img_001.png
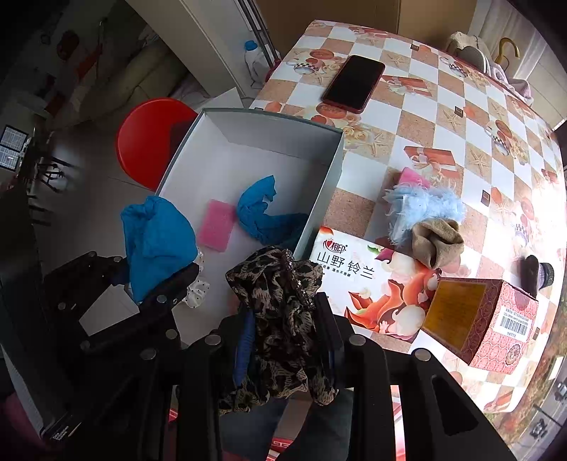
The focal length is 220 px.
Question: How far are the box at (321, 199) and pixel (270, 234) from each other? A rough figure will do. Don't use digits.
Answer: ninety-eight millimetres

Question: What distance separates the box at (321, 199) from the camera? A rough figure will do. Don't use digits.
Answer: two hundred eighteen millimetres

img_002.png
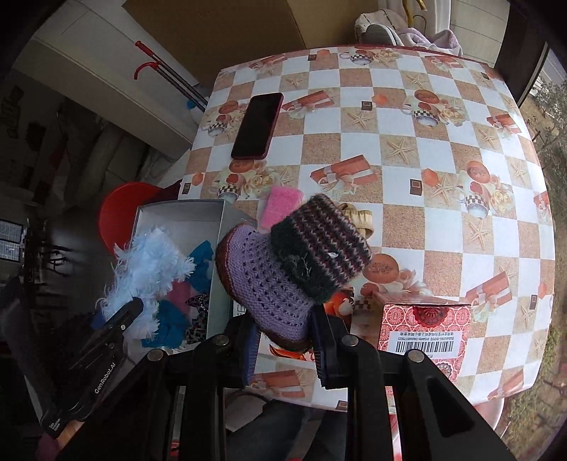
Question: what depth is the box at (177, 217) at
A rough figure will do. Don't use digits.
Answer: three hundred seventy-four millimetres

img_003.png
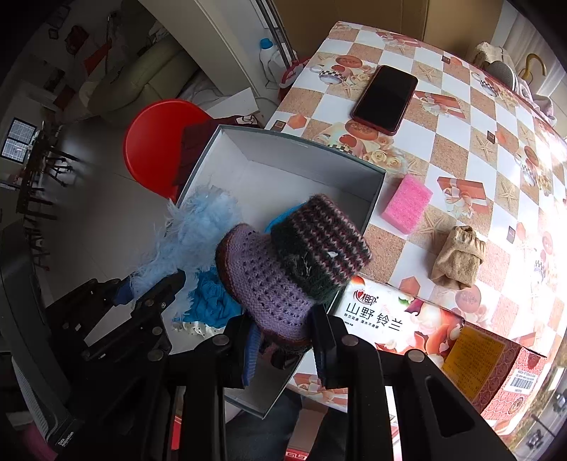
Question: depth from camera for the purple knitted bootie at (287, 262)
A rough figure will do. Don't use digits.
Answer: ninety-four millimetres

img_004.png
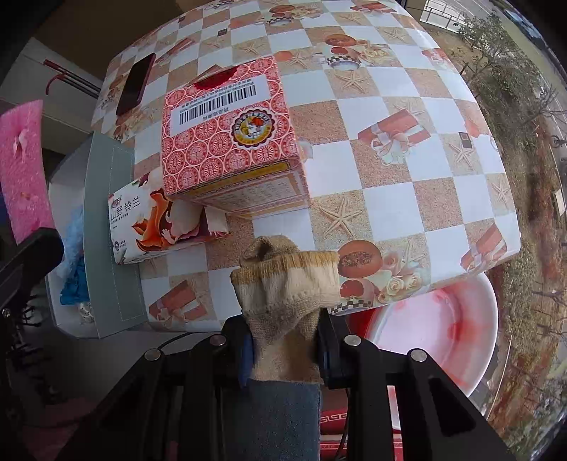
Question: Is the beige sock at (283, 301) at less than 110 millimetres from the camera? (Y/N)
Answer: Y

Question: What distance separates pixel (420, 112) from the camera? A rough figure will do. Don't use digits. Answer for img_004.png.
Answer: two hundred twenty millimetres

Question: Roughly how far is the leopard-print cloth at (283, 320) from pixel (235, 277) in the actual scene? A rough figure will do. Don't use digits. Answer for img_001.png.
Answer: thirty-eight millimetres

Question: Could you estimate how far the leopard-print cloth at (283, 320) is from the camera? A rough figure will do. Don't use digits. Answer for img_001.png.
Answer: one hundred six millimetres

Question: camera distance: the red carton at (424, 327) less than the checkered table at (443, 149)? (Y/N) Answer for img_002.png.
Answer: Y

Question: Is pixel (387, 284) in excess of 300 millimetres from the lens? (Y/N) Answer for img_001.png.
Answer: N

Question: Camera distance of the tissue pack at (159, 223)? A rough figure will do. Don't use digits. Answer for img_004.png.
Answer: one hundred ninety-nine millimetres

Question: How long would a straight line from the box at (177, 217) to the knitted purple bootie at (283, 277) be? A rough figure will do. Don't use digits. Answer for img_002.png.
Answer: three hundred fifty-two millimetres

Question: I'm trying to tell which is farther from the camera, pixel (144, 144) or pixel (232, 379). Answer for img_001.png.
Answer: pixel (144, 144)

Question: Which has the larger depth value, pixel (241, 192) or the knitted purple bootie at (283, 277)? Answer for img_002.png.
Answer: pixel (241, 192)

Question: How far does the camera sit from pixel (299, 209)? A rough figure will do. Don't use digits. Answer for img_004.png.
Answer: two hundred forty-three millimetres

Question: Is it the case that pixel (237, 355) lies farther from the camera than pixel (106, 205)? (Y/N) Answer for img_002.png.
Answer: N

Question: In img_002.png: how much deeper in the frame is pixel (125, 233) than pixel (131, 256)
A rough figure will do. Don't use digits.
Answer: four hundred eighty-eight millimetres

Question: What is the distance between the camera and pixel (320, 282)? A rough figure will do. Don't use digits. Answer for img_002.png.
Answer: eighty-nine millimetres

